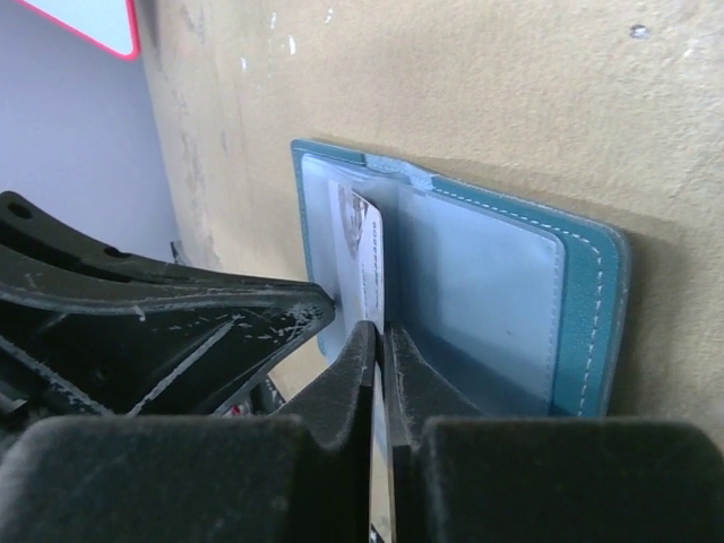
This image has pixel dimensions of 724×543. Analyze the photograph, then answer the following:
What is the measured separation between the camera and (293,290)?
7.13 inches

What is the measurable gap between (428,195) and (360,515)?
9.2 cm

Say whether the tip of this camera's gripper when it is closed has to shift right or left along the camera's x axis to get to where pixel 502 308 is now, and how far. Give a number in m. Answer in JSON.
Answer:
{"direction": "right", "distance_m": 0.028}

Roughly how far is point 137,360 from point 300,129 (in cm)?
11.3

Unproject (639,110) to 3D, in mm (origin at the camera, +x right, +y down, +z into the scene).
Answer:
(47, -27, 81)

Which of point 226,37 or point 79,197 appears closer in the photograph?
point 226,37

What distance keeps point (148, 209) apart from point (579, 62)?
0.693 meters

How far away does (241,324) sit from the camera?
17.8 centimetres

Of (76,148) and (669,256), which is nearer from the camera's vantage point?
(669,256)

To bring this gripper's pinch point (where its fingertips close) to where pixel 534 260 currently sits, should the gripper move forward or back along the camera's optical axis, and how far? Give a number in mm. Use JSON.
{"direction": "back", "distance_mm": 46}

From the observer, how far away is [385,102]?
0.151 meters

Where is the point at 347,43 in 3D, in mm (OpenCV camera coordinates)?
(-4, -75, 162)

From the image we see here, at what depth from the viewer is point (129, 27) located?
447 millimetres

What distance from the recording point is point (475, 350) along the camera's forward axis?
0.130 metres

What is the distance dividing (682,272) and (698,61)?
33 millimetres

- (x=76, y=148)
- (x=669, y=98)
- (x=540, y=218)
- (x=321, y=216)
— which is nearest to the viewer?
(x=669, y=98)

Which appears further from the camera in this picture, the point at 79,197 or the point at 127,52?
the point at 79,197

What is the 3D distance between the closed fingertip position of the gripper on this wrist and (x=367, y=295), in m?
0.018

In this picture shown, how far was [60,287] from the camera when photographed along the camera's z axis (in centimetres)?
15.4

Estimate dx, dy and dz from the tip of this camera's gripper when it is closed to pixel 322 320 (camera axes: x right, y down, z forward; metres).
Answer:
(-0.020, 0.001, 0.036)

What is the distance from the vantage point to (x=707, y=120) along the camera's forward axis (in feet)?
0.236

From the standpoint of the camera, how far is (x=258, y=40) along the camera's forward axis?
0.235 meters

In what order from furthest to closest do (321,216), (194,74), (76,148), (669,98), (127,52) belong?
1. (76,148)
2. (127,52)
3. (194,74)
4. (321,216)
5. (669,98)

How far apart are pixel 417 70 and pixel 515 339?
0.076m

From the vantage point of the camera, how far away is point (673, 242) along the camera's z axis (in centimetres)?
8.1

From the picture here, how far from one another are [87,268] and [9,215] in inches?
1.18

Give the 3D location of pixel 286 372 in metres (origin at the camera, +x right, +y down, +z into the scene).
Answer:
(-0.051, 0.069, 0.337)
